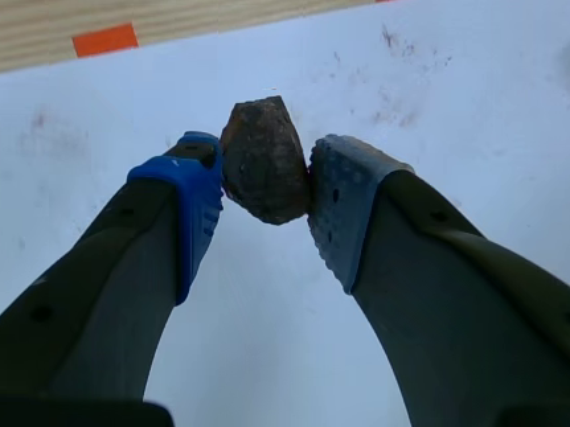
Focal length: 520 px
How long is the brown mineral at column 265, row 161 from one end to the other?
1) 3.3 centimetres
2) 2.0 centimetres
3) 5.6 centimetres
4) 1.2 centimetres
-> 1) 3.3 centimetres
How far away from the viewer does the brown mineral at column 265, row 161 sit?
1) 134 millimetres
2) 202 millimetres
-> 1) 134 millimetres
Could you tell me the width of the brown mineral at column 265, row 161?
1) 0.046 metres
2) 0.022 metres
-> 2) 0.022 metres
